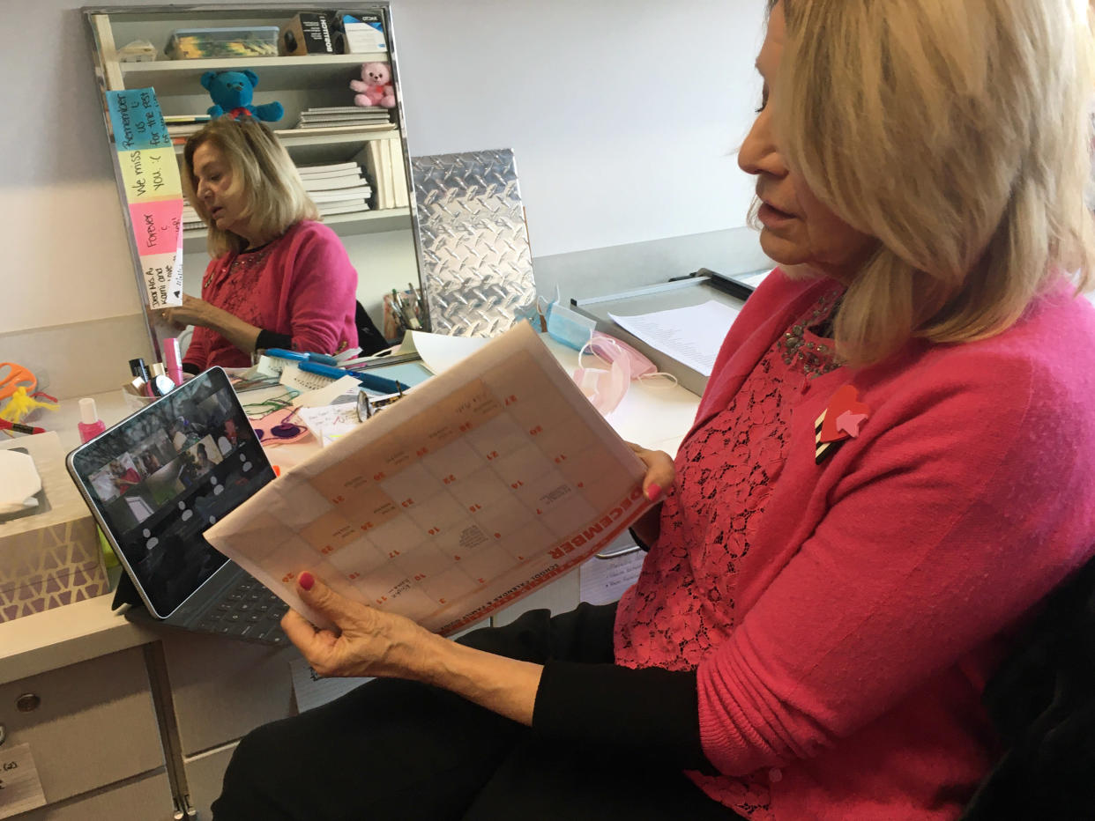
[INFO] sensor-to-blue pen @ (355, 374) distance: 1329 mm
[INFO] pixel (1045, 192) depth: 762 mm
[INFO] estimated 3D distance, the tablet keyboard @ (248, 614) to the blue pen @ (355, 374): 455 mm
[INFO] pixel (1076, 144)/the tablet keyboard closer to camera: pixel (1076, 144)
